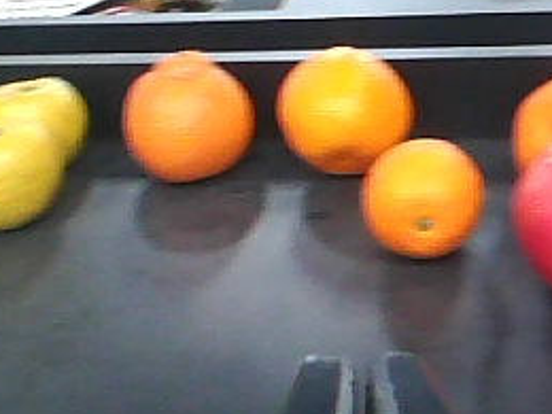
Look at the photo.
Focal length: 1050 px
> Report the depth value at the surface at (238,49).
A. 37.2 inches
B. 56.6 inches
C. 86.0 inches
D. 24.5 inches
A.
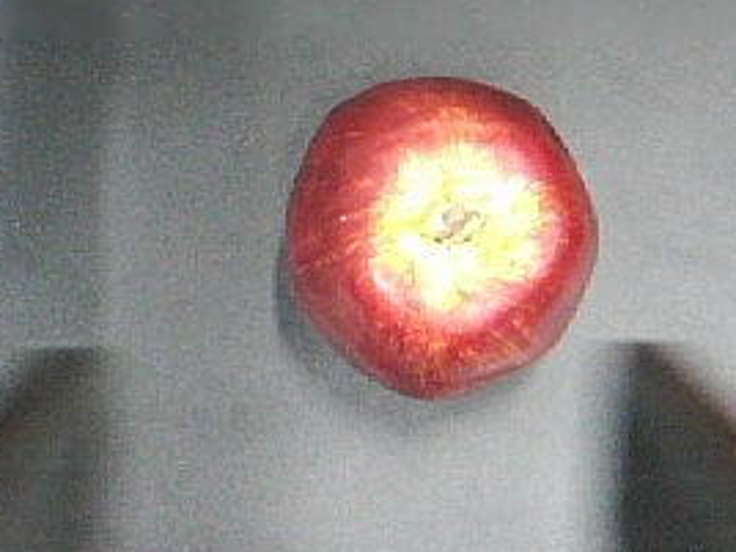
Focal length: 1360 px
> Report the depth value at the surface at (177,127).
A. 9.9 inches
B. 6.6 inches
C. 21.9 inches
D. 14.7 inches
D.
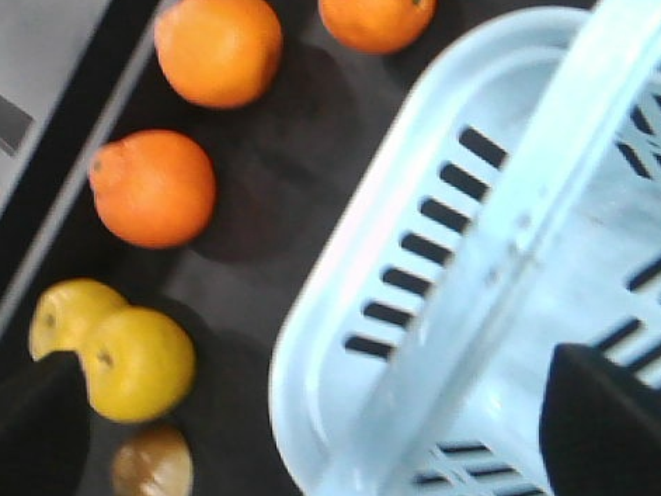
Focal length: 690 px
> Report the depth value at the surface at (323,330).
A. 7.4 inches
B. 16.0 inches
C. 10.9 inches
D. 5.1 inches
C.
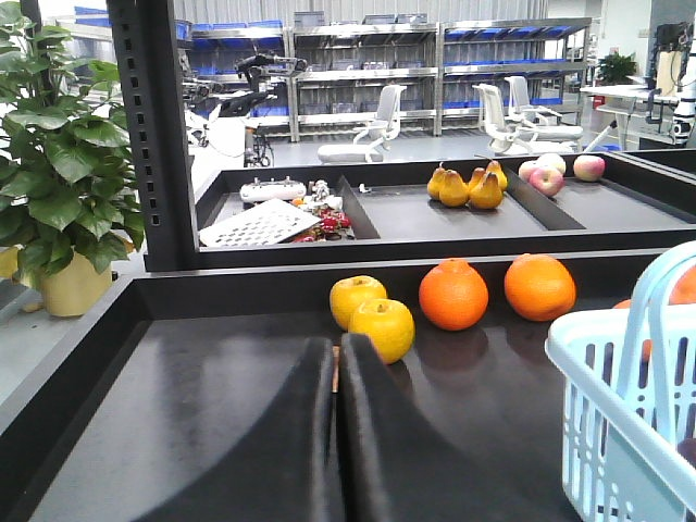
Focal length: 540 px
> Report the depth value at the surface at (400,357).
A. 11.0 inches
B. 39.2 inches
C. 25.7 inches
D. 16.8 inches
C.
